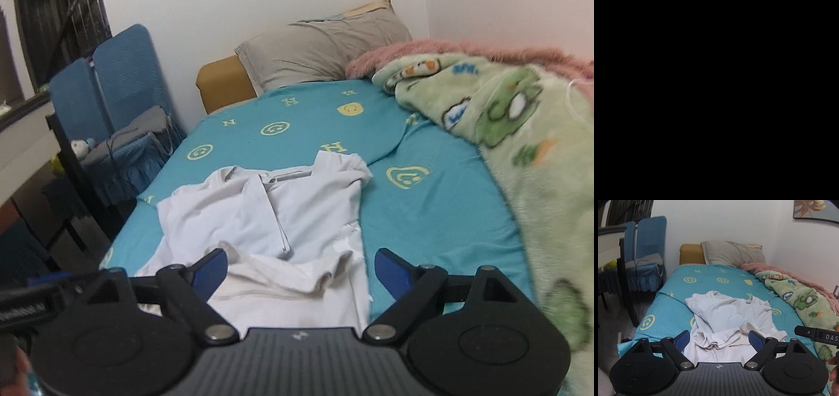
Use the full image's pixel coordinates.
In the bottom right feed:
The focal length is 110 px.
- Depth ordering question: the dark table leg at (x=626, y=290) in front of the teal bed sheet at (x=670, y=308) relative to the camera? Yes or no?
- No.
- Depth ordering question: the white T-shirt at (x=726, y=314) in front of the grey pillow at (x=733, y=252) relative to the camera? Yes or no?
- Yes.
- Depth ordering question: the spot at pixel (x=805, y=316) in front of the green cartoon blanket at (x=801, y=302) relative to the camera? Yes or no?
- Yes.
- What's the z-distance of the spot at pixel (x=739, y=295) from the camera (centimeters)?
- 58.0 cm.
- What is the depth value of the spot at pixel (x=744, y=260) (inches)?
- 40.7 in.
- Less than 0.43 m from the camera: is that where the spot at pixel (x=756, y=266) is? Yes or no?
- No.
